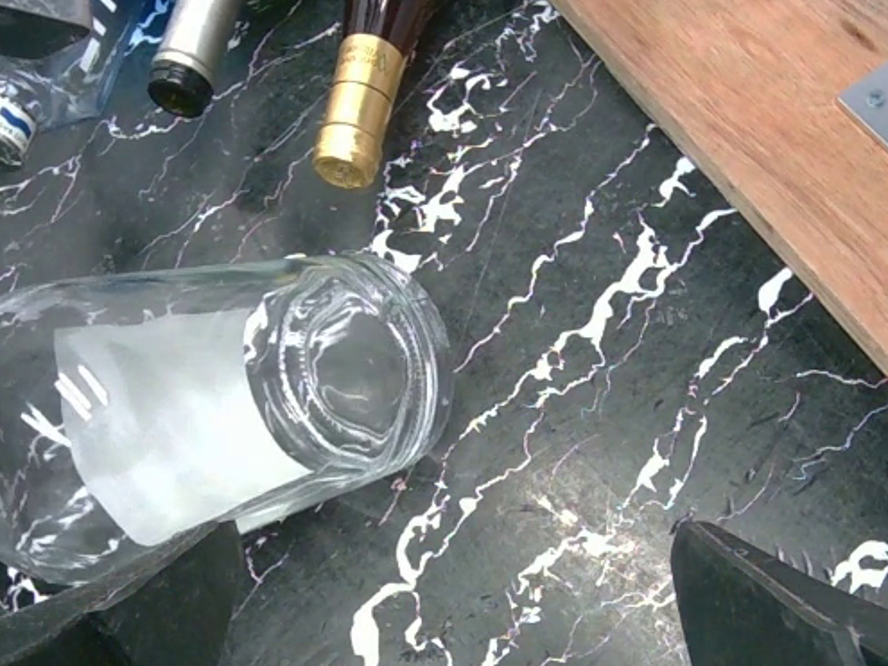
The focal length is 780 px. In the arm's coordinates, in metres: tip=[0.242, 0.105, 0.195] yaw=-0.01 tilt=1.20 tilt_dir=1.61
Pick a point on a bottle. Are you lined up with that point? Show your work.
Bottle: pixel (359, 58)
Spot straight below the gripper: (513, 621)
Gap right in the picture ≈ -0.057 m
Gap up in the picture ≈ 0.241 m
Picture right, in the arm's axes = (cos(yaw), sin(yaw)) = (cos(-0.01), sin(-0.01)) = (1.000, -0.010)
Picture up, in the arm's axes = (-sin(yaw), cos(yaw)) = (0.010, 1.000)
Move = gap right · picture right + gap up · picture up = -0.057 · (1.000, -0.010) + 0.241 · (0.010, 1.000) = (-0.055, 0.242) m
New position = tip + move = (0.242, 0.105) + (-0.055, 0.242) = (0.187, 0.347) m
Distance to move = √((-0.055)² + 0.242²) = 0.248 m
Lined up (within 0.02 m)? 0.248 ≥ 0.02, so no
